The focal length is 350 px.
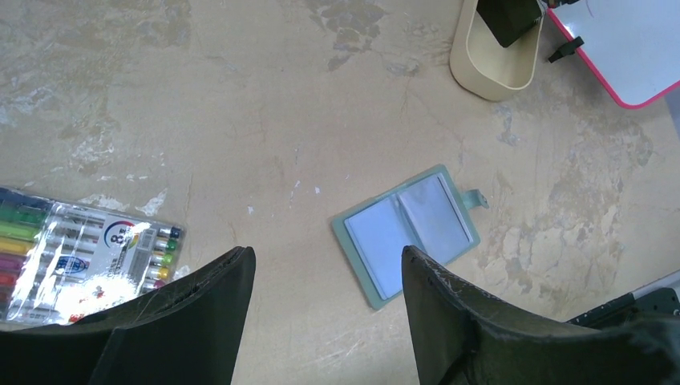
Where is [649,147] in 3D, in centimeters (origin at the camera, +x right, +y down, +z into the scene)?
(47.9, -7.5, 53.7)

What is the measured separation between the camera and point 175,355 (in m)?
0.077

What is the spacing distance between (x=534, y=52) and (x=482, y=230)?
0.241m

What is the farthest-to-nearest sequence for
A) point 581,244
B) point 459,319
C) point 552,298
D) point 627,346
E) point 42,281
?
point 581,244 → point 552,298 → point 42,281 → point 459,319 → point 627,346

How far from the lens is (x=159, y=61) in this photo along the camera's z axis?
33.7cm

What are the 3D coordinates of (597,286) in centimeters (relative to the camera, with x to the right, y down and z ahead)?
(33.8, 12.2, 45.8)

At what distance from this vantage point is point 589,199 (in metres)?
0.480

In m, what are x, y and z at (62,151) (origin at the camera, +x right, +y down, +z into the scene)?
(-0.249, -0.039, 0.300)

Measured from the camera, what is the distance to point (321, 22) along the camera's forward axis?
1.312 feet

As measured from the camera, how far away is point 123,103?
1.054ft

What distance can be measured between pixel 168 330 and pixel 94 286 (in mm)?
267

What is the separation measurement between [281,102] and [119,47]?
160mm

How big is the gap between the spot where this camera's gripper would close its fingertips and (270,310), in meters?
0.210

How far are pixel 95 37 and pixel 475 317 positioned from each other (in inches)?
15.95

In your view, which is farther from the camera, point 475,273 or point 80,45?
point 475,273

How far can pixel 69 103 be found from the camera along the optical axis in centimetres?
30.8

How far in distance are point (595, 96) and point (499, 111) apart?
191 millimetres

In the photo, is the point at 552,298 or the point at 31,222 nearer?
the point at 31,222

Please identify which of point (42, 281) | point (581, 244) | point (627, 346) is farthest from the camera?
point (581, 244)

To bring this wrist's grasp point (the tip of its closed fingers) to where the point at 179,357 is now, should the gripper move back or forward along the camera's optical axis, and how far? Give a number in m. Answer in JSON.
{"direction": "back", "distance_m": 0.069}

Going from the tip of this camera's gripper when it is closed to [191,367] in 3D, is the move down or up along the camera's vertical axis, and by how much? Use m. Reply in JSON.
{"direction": "down", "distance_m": 0.018}

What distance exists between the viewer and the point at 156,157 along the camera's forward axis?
0.322 meters

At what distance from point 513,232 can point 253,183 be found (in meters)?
0.320

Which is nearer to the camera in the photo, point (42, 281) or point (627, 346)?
point (627, 346)

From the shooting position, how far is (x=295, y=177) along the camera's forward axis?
14.14 inches

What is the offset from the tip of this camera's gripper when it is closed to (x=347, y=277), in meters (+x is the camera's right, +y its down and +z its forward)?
(0.010, 0.060, 0.209)

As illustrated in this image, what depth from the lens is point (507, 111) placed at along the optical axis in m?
0.461
